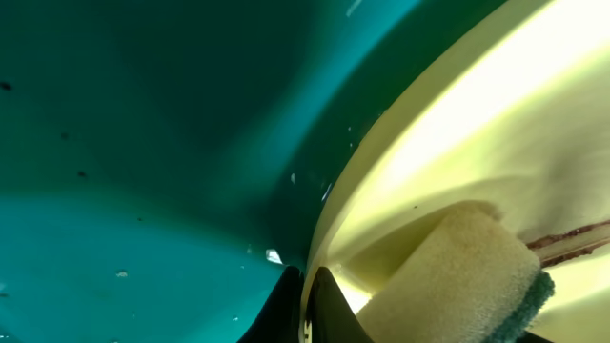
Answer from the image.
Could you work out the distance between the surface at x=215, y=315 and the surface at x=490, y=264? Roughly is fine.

0.09 m

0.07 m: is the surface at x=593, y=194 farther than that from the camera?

yep

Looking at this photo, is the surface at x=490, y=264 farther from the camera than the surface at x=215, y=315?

nope

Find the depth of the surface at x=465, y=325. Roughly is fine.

0.08 m

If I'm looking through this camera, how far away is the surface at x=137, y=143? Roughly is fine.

0.07 m

